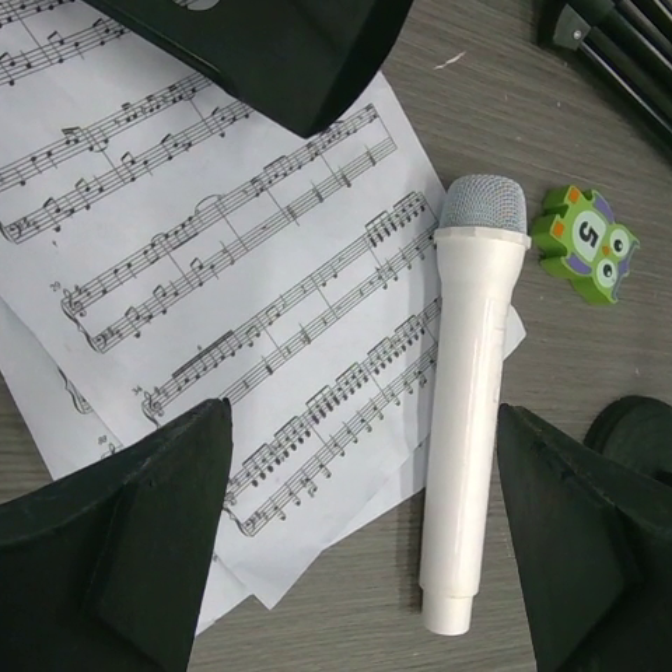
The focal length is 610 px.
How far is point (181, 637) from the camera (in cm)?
11.1
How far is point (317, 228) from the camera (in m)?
0.294
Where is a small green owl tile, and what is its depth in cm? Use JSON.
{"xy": [584, 244], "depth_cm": 35.8}
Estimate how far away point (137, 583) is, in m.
0.090
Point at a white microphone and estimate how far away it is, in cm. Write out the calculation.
Position in the image: (482, 238)
Edges: (465, 631), (485, 175)
Size in the image = sqrt((485 - 465)^2 + (631 - 175)^2) = 456 px
Actual size ≈ 22.9 cm
Distance from the camera = focal length * actual size / size in the image = 610 * 22.9 / 456 = 30.6 cm
